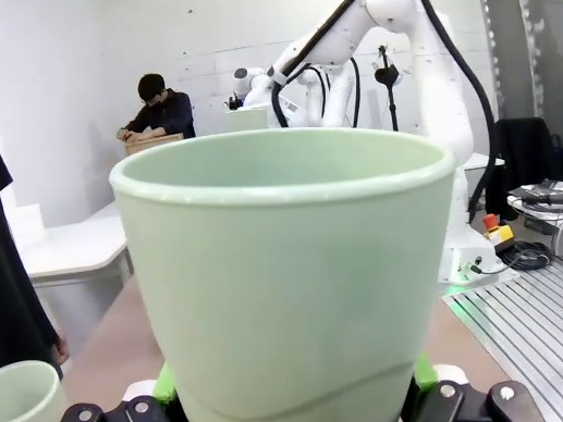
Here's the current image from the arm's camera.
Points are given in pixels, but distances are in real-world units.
direct distance pixel column 113, row 237–pixel column 274, row 37	2.88 meters.
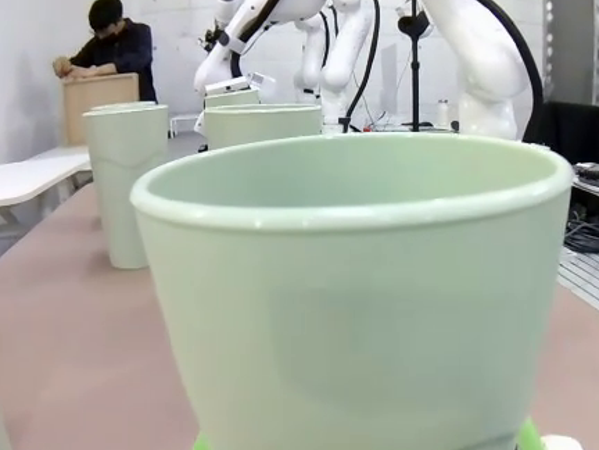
direct distance pixel column 555, row 6–pixel column 182, row 402	4.48 meters.
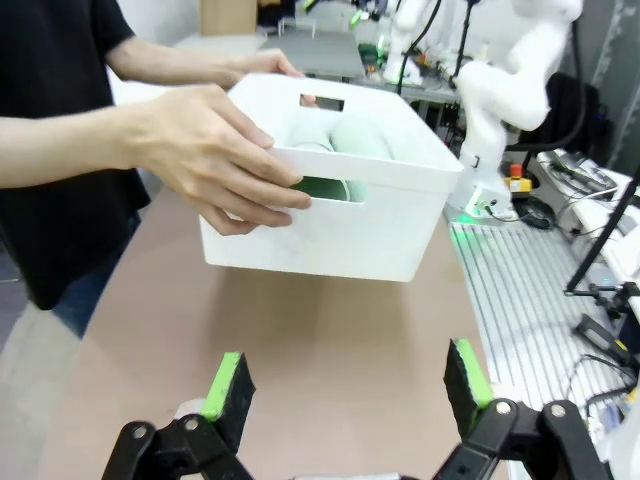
direct distance pixel column 178, row 33–pixel column 591, row 63	3.94 meters.
